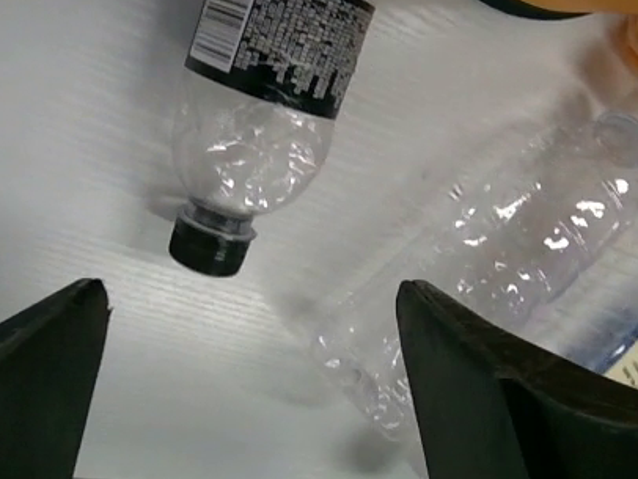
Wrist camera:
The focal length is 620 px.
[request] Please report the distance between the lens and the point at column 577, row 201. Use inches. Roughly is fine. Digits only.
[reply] 11
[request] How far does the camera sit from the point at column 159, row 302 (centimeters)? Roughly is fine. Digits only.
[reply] 27
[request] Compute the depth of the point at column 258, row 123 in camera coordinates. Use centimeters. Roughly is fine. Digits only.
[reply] 20
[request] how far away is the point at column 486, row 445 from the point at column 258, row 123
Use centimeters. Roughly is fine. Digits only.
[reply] 14
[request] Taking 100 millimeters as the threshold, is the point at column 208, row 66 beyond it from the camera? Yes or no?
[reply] Yes.
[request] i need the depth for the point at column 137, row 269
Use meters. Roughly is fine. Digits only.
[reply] 0.25
